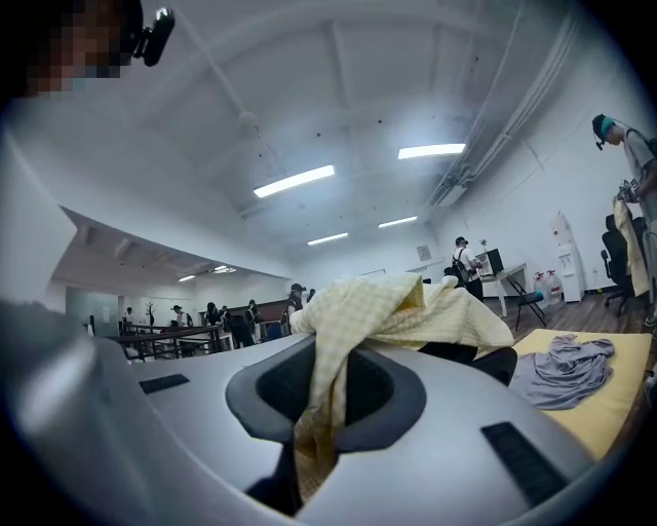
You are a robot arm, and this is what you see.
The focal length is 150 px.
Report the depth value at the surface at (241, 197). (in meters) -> 3.372 meters
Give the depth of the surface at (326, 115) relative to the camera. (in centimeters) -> 201.8 centimeters
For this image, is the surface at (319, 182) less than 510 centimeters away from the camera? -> Yes
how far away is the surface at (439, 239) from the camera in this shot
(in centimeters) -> 520.4 centimeters
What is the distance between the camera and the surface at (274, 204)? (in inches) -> 152.1 inches
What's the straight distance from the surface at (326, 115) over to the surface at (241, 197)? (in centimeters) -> 265.7 centimeters
